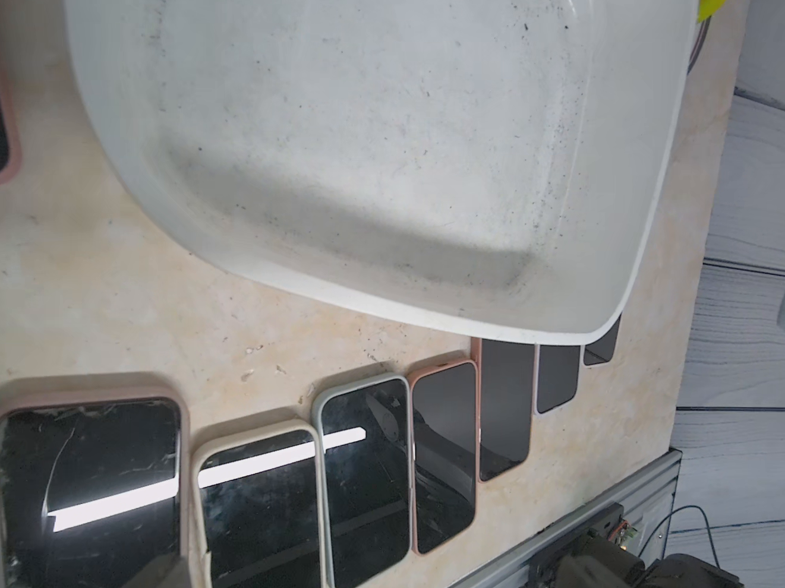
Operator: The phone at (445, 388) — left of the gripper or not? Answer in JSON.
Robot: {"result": false}
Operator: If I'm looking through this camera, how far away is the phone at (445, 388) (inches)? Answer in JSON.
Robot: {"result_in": 12.2}
